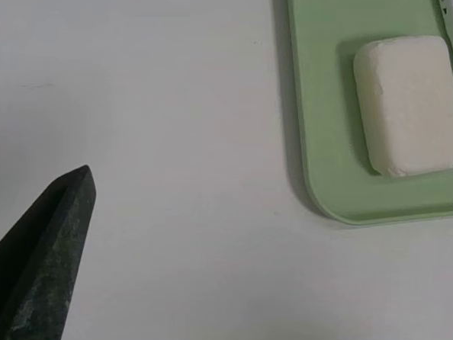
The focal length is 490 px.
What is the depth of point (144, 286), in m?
0.280
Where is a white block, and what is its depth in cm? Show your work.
Position in the image: (409, 106)
Opposite edges: (396, 36), (421, 173)
Apparent size = √((421 − 396)² + (173 − 36)²) = 139 px
Real size ≈ 8.6 cm
Distance = focal length × real size ÷ apparent size = 490 × 8.6 ÷ 139 = 30.3 cm
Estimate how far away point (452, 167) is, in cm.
31.0
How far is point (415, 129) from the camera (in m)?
0.300
